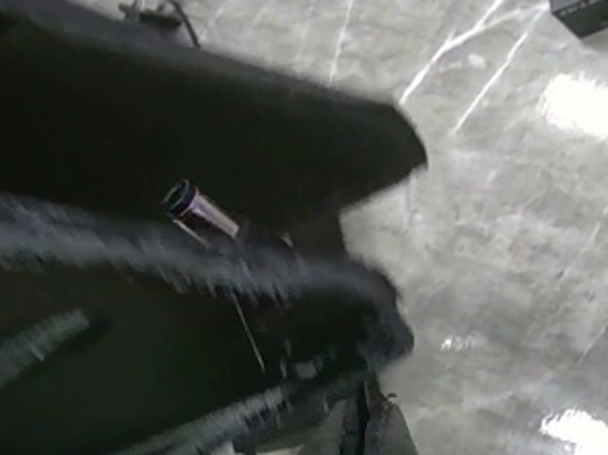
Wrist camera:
Which lies at the greater depth: the point at (372, 128) or the point at (578, 276)?
=> point at (578, 276)
How far is it from the point at (266, 365) over to the point at (372, 128)? (Unit: cm)
=> 5.1
I need to know which of the point at (248, 408) and the point at (306, 42) is farther from the camera.
=> point at (306, 42)
Estimate the real-world distance between the point at (17, 89) and the point at (578, 276). (Unit: cm)
=> 21.0
How distant is the point at (248, 408) from the point at (44, 318)? (Unit: cm)
=> 2.7
How far does the camera sit from the point at (44, 318)? (Unit: cm)
=> 9.8
Looking at this photo, what's the depth of the point at (266, 365)? (Unit: cm)
=> 9.9
